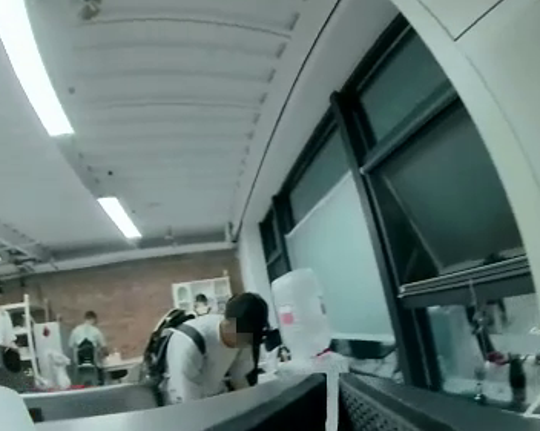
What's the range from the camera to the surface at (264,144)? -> Approx. 233.3 centimetres
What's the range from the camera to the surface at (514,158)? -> Approx. 13.6 centimetres
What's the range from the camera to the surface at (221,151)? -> Approx. 262.5 centimetres
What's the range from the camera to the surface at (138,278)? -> Approx. 401.7 centimetres
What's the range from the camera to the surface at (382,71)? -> Approx. 136.7 centimetres
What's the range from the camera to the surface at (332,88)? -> Approx. 161.8 centimetres
